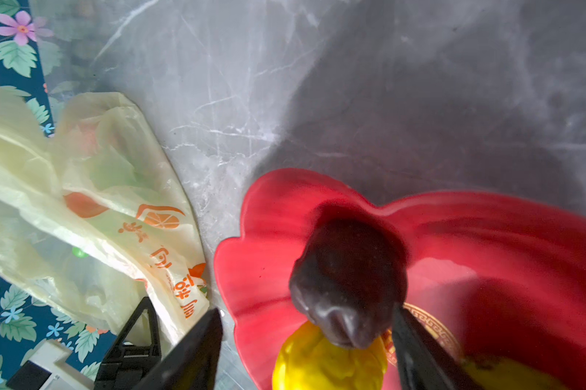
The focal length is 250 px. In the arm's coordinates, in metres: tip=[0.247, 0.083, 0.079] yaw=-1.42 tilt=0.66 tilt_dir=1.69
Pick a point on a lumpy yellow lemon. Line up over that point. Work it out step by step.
Lumpy yellow lemon: pixel (324, 375)
Spot straight below the gripper: (317, 303)
Gap right in the image ≈ 0.007 m
Gap up in the image ≈ -0.039 m
Image right, in the arm's axes = (cos(yaw), sin(yaw)) = (cos(-1.42), sin(-1.42)) = (0.150, -0.989)
Image up, in the arm's axes = (-sin(yaw), cos(yaw)) = (0.989, 0.150)
Move = gap right · image right + gap up · image up = 0.007 · (0.150, -0.989) + (-0.039) · (0.989, 0.150) = (-0.038, -0.013) m
New position = tip + move = (0.247, 0.083) + (-0.038, -0.013) = (0.209, 0.070) m
Distance to move = √((-0.038)² + (-0.013)²) = 0.040 m
Lined up before moving (within 0.02 m)? 0.040 ≥ 0.02, so no
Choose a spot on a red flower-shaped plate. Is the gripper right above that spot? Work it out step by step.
Red flower-shaped plate: pixel (525, 277)
Spot straight below the gripper: (317, 303)
Gap right in the image ≈ 0.065 m
Gap up in the image ≈ 0.010 m
Image right, in the arm's axes = (cos(yaw), sin(yaw)) = (cos(-1.42), sin(-1.42)) = (0.150, -0.989)
Image up, in the arm's axes = (-sin(yaw), cos(yaw)) = (0.989, 0.150)
Move = gap right · image right + gap up · image up = 0.065 · (0.150, -0.989) + 0.010 · (0.989, 0.150) = (0.020, -0.063) m
New position = tip + move = (0.247, 0.083) + (0.020, -0.063) = (0.267, 0.020) m
Distance to move = √(0.020² + (-0.063)²) = 0.066 m
Lined up (within 0.02 m)? 0.066 ≥ 0.02, so no
